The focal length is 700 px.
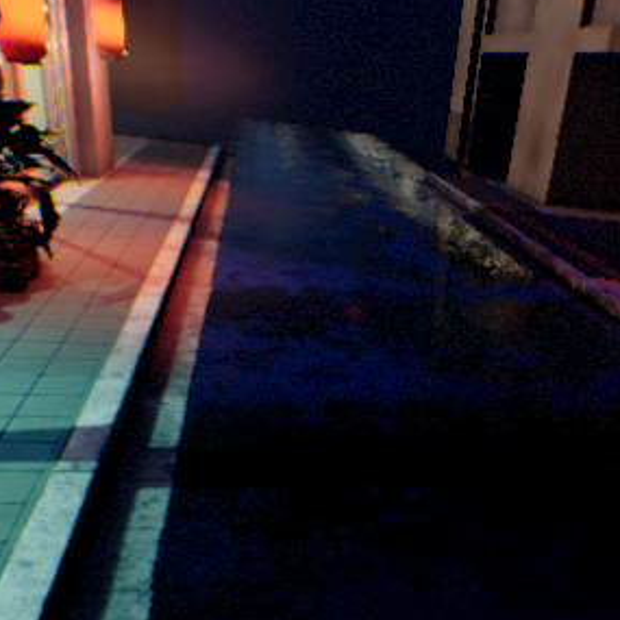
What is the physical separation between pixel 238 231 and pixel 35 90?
3832 mm

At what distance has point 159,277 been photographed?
8250mm

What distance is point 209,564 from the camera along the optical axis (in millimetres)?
3761

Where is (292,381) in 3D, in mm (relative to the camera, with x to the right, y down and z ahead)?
(-116, 668, 6250)

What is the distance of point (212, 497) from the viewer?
441 centimetres

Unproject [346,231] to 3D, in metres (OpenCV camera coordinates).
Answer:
(0.75, -1.25, 12.76)

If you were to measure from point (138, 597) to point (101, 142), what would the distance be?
1138 centimetres

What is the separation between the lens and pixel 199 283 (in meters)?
8.85

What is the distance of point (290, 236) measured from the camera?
39.2 feet

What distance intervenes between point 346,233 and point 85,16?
510 centimetres

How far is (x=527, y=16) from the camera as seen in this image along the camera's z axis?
66.7 ft

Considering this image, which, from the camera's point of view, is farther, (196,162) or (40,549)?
(196,162)

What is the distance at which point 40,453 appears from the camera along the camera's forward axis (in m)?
4.44

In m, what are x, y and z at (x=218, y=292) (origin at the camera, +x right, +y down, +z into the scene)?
(-0.97, -0.11, 8.63)

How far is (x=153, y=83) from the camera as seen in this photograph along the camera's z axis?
27.1m

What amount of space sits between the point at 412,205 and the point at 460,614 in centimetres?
1361

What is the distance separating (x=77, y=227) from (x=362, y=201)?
738 centimetres

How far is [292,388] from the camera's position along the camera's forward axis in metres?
6.11

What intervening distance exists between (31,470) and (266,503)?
51.8 inches
